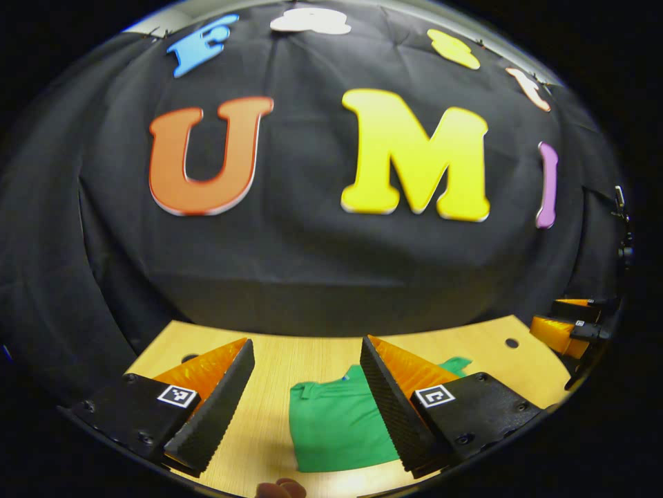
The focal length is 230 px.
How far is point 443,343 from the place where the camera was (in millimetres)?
450

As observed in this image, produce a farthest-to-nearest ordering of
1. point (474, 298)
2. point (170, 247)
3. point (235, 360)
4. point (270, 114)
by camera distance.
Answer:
point (474, 298) → point (170, 247) → point (270, 114) → point (235, 360)

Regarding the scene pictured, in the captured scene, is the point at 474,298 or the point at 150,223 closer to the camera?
the point at 150,223

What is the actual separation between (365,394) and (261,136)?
0.552 metres

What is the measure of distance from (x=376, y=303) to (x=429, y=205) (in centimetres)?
24.5

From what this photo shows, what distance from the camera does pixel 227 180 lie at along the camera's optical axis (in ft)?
1.173

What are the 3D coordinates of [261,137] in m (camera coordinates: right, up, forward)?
(-0.123, 0.233, 0.342)

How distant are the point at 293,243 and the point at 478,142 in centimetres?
46.8

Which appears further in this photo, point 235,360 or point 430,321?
point 430,321

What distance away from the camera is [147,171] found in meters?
0.335

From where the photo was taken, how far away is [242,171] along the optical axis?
1.167ft

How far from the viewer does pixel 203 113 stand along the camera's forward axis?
1.039ft

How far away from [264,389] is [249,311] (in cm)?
19.4

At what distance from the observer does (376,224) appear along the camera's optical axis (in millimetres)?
390

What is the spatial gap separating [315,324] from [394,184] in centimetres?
36.0

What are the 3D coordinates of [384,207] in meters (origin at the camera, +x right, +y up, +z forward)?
(0.095, 0.083, 0.383)

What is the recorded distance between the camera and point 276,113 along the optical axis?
33.2 cm

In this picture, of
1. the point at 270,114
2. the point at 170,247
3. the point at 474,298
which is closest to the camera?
the point at 270,114

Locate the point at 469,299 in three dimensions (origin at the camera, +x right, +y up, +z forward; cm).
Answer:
(34.5, -13.6, 45.7)

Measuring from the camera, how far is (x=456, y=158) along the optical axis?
35.8 cm

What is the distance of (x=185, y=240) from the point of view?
1.244 ft

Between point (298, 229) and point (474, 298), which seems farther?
point (474, 298)

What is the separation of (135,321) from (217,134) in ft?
2.078
